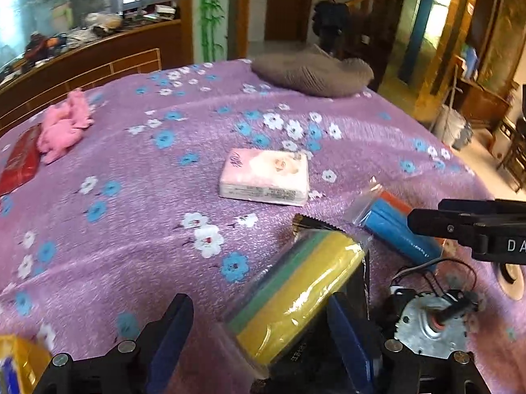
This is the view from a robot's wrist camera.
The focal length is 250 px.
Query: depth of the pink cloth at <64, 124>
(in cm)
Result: 26
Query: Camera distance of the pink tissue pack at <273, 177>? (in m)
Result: 0.21
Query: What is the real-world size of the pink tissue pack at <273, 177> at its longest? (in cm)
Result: 7
